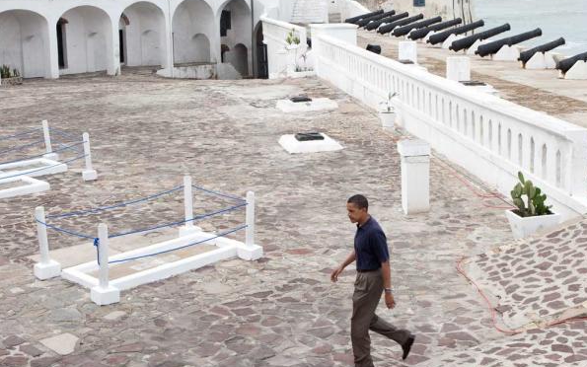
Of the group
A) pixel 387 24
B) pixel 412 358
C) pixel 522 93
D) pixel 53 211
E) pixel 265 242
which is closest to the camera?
pixel 412 358

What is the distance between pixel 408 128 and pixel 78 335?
405 inches

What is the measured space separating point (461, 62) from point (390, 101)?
4.10m

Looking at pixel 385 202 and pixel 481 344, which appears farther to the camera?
pixel 385 202

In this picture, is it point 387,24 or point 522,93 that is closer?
point 522,93

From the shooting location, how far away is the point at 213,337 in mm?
7696

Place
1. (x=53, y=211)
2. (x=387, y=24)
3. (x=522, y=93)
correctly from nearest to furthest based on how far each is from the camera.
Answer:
(x=53, y=211), (x=522, y=93), (x=387, y=24)

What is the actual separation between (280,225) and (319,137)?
5150 millimetres

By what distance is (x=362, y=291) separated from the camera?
269 inches

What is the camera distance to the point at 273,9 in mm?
45880

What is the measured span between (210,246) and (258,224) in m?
1.18

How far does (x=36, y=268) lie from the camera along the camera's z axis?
371 inches

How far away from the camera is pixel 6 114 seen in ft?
72.4

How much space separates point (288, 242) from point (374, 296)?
12.0 feet

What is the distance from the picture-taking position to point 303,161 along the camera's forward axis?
14.9m

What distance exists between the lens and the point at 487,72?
25920 millimetres

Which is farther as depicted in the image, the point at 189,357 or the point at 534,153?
the point at 534,153

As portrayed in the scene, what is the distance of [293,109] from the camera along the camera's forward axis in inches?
804

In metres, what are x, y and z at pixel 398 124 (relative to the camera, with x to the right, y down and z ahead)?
(2.18, -1.22, 17.58)

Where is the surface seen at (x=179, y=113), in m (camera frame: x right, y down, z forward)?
(-2.80, -1.71, 20.98)

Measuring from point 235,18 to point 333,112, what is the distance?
35.0 m

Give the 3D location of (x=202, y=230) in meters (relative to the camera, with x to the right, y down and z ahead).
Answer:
(-1.15, 0.59, 10.95)

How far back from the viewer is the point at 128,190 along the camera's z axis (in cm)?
1336
